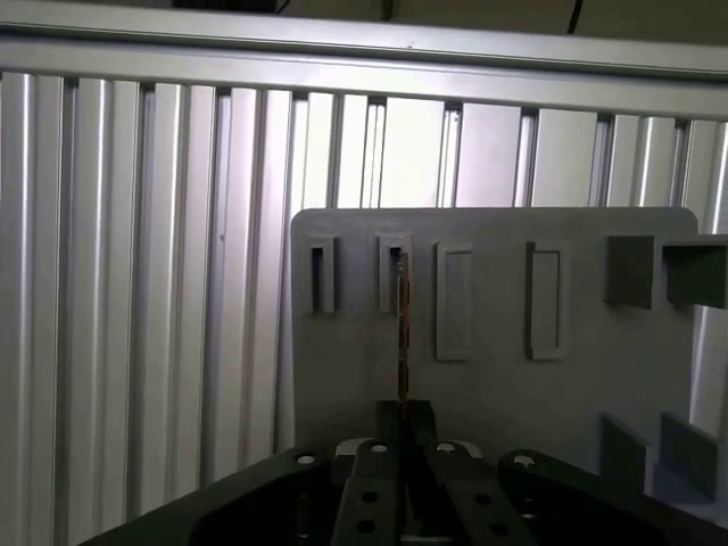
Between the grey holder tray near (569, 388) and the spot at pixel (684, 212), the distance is 107 mm.
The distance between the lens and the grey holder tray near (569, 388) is 231 mm.
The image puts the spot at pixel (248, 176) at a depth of 232 mm.
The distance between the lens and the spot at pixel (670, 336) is 230 mm.
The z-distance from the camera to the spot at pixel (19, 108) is 229 mm.
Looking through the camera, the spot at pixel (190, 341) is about 239 mm away.
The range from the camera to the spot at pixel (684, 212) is 227 mm.
